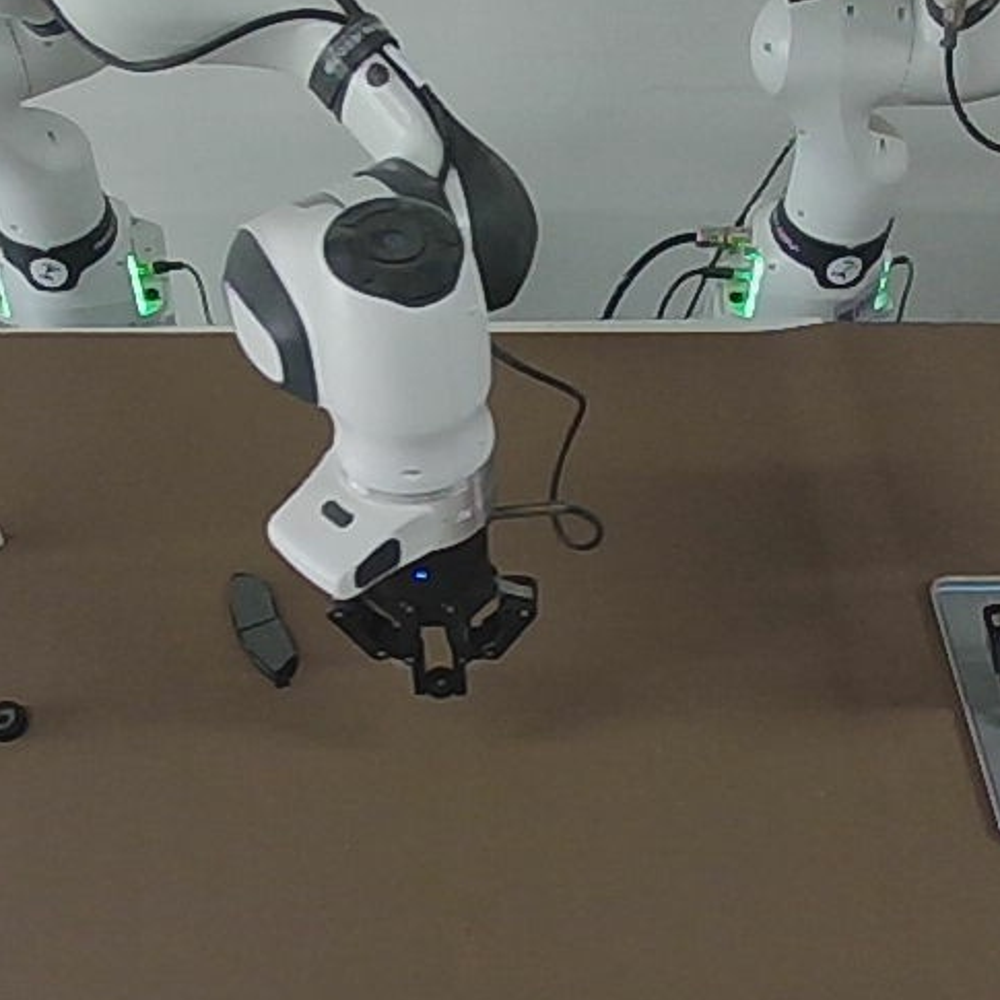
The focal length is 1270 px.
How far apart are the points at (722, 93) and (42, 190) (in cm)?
99.8
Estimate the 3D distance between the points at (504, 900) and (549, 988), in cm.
7.0
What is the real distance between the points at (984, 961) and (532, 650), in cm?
39.8
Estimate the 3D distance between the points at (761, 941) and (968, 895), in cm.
15.7
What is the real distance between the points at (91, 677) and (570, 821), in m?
0.39
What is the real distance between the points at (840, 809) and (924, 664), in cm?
15.3
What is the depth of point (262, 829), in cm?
93.0
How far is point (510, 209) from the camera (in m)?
0.69
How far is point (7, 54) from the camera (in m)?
1.09
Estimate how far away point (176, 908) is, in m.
0.90
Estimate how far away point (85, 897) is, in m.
0.90
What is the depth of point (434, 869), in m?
0.92
